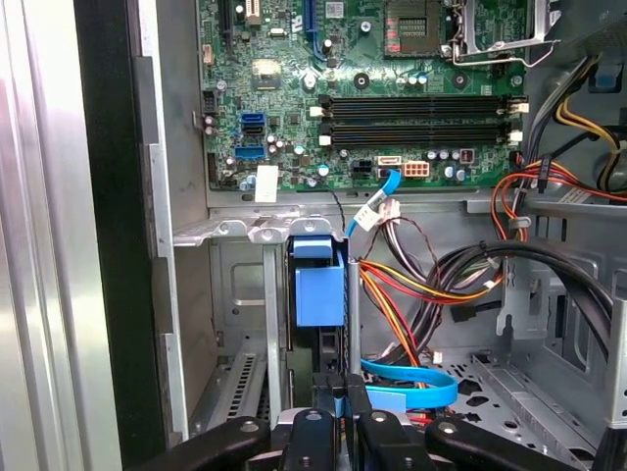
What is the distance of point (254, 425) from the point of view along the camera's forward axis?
0.348 feet

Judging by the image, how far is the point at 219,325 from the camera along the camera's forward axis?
32.5 centimetres

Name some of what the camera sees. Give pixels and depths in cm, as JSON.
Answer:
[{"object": "disk", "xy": [318, 285], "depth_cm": 16.7}]

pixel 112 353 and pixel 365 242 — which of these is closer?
pixel 112 353

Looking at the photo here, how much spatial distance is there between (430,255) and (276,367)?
18.9 centimetres

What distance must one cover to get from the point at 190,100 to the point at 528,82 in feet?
0.844

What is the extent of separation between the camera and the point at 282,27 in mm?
282

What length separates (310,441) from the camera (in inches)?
3.88

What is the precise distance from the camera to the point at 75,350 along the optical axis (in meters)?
0.333

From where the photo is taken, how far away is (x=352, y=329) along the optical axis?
7.10 inches

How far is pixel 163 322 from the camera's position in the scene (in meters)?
0.157

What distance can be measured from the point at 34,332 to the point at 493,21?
44.7 cm

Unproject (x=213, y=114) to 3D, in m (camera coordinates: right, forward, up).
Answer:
(-0.074, 0.284, 0.093)

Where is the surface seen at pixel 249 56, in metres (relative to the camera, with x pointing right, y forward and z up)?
(-0.047, 0.284, 0.136)

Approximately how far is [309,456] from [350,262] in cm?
9.7

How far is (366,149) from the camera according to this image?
0.295 m

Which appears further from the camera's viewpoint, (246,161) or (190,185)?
(246,161)

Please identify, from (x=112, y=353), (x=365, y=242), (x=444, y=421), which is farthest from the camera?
(x=365, y=242)
